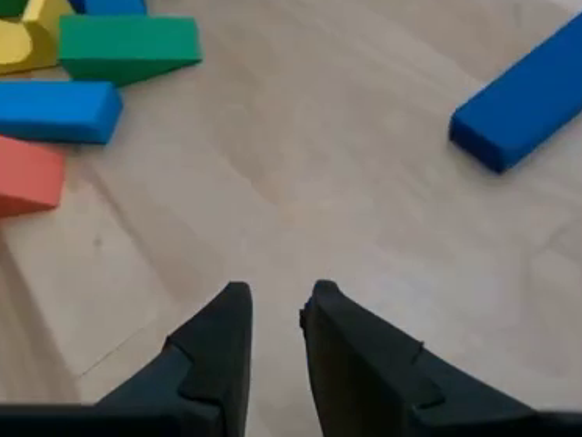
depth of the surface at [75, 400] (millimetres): 167
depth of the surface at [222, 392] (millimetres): 60
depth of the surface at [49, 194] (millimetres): 205
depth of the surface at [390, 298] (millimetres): 167
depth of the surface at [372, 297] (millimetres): 169
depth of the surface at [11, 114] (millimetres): 215
